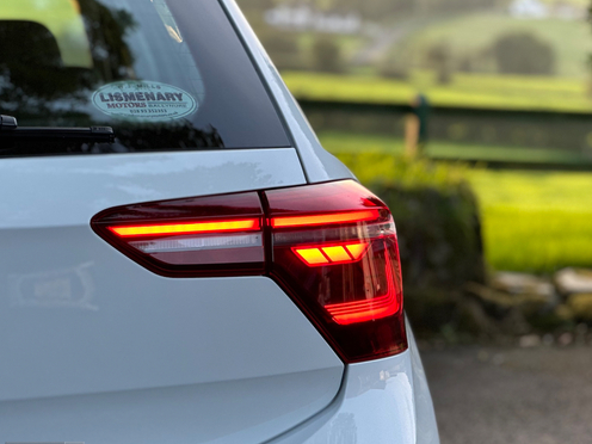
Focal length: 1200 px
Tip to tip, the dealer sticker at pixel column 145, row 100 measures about 15 cm.
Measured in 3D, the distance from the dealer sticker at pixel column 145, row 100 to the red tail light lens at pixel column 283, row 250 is 30 cm.
